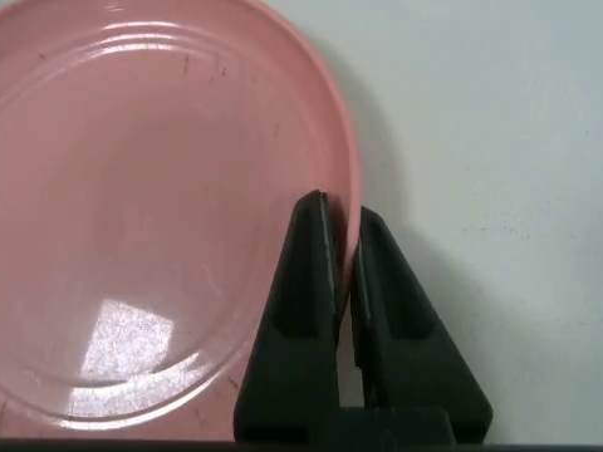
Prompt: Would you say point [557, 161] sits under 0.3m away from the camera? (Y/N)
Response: Y.

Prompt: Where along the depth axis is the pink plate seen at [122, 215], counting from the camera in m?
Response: I'd say 0.140m.

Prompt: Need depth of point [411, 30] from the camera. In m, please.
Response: It's roughly 0.147m from the lens.

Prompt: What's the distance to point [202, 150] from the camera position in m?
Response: Roughly 0.142m from the viewpoint.

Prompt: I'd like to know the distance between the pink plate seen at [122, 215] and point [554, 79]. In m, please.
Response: Roughly 0.153m.

